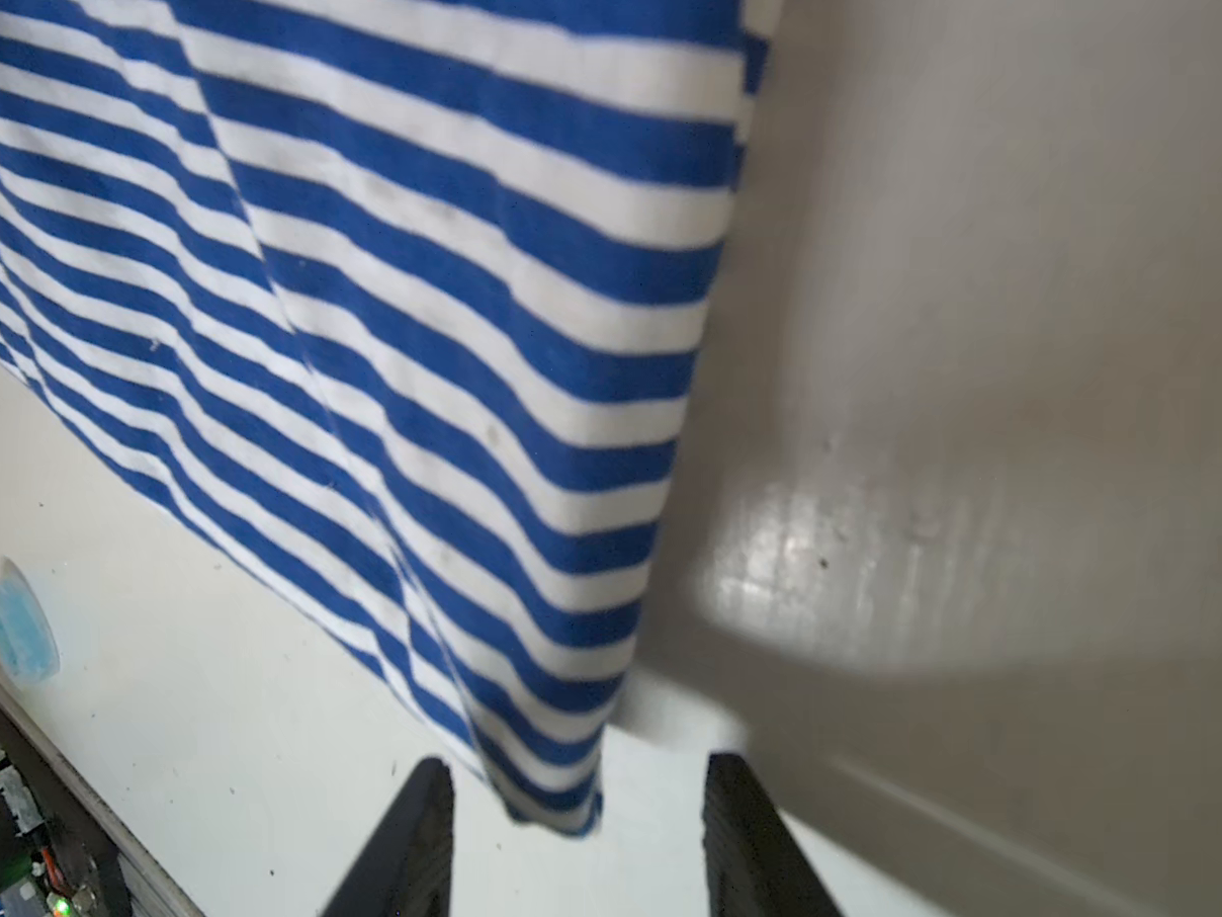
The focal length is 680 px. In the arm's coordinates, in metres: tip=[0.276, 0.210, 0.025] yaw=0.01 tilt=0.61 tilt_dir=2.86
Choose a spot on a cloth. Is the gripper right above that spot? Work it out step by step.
Cloth: at (319, 237)
Spot straight below the gripper: (577, 775)
Error right in the image ≈ -0.035 m
Error up in the image ≈ 0.070 m
Image right, in the arm's axes = (cos(yaw), sin(yaw)) = (cos(0.01), sin(0.01)) = (1.000, 0.010)
Image up, in the arm's axes = (-sin(yaw), cos(yaw)) = (-0.010, 1.000)
Move = error right × image right + error up × image up = -0.035 × (1.000, 0.010) + 0.070 × (-0.010, 1.000) = (-0.036, 0.070) m
Goal = tip + move = (0.276, 0.210) + (-0.036, 0.070) = (0.240, 0.280) m
Length of the move = √((-0.036)² + 0.070²) = 0.079 m
Lined up (within 0.02 m)? 0.079 ≥ 0.02, so no
